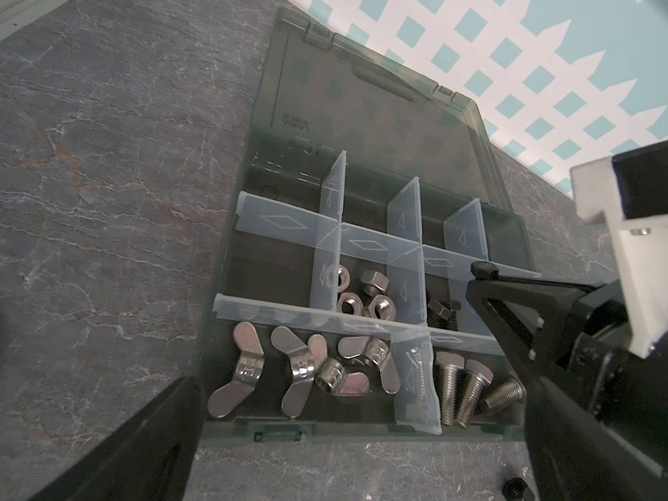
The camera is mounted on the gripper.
Is 100 millimeters more than the distance from the fingertips to the dark-grey organizer box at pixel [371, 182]? Answer in JSON. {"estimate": false}
Determine if the end effector, advanced 250 millimeters along its pointing direction, would still be short of the nut at pixel [374, 281]. Answer in JSON. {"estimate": false}
Sideways adjustment for the nut at pixel [374, 281]? Answer in millimeters. Roughly is fine. Answer in JSON. Count right as positive. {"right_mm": 15}
